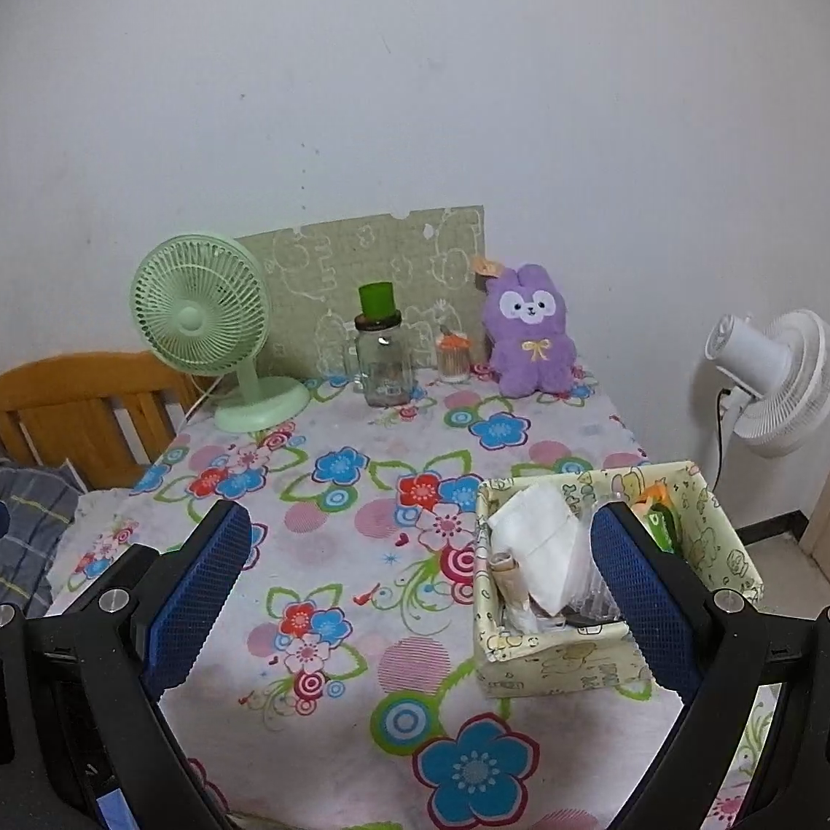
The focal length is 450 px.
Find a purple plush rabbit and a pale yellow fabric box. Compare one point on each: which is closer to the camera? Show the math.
Purple plush rabbit: at (530, 331), depth ≈ 67.1 cm
Pale yellow fabric box: at (557, 669), depth ≈ 23.6 cm
Depths: 23.6 < 67.1
Closer: pale yellow fabric box
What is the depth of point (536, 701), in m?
0.263
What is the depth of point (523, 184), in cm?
68.7
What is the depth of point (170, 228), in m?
0.715
